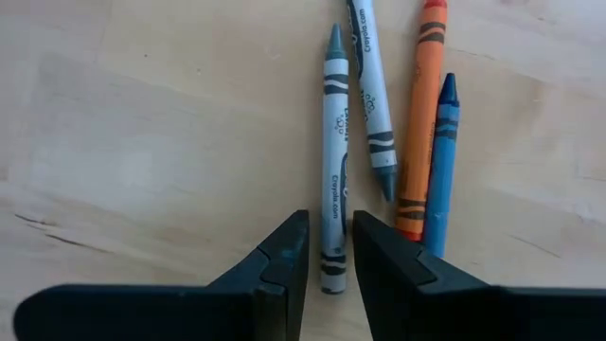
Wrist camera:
The side of the image the orange crayon at (430, 45) must move toward to reach the grey-white crayon at (335, 62) is the left.
The sideways direction that takes the gripper away from the blue crayon at (449, 110) is left.
Vertical direction in the photo, the blue crayon at (449, 110) to the orange crayon at (430, 45): up.
